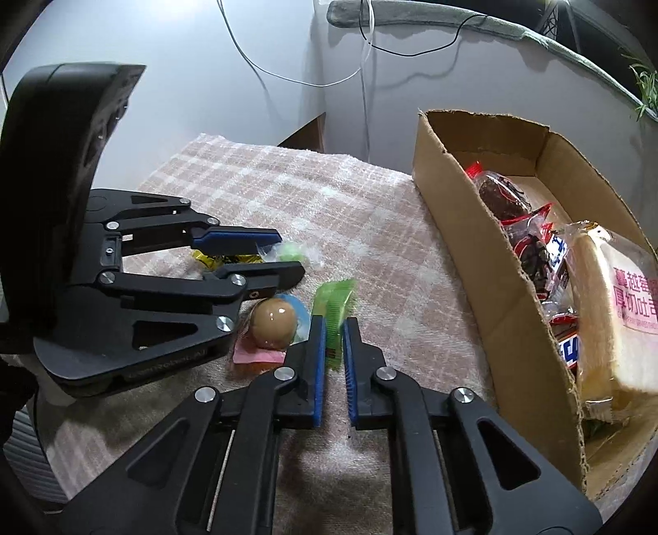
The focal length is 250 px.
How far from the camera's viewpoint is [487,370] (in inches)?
4.34

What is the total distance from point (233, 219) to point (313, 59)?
52.9 cm

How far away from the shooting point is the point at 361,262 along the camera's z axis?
0.521ft

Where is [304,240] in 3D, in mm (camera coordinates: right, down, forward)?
(-18, -13, 173)

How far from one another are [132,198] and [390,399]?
170 mm

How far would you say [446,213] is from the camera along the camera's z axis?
5.74 inches

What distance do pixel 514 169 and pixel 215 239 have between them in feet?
0.882

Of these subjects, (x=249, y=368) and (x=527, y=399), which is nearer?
(x=527, y=399)

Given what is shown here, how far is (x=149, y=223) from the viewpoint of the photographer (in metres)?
0.111

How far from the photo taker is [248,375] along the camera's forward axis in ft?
0.401

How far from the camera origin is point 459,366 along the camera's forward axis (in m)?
0.115

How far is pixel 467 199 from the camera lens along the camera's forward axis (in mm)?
111

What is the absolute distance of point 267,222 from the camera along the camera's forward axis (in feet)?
0.613

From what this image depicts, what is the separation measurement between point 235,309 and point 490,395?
0.449 feet

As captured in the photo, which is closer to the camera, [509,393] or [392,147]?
[509,393]

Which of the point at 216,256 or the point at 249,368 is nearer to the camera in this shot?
the point at 249,368

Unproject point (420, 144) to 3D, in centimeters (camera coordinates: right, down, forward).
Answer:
(6.4, -8.3, 16.1)

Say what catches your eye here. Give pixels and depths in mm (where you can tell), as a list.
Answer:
- pink packet [255, 356]: 116 mm
- green wrapper [335, 313]: 124 mm
- blue-and-white lettered wrapper [570, 350]
